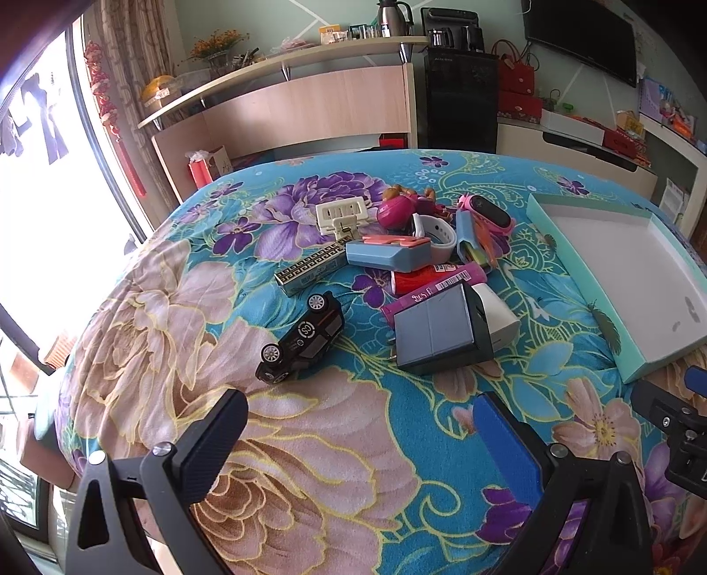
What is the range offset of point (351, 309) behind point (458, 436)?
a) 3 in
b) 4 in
a
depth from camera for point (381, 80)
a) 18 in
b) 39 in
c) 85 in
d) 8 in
b
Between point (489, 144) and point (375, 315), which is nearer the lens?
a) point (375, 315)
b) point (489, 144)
a
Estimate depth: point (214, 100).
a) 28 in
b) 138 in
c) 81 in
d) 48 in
d
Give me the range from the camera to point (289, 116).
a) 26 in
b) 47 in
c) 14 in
b
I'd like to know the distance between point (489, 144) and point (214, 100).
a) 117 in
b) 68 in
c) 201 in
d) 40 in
b
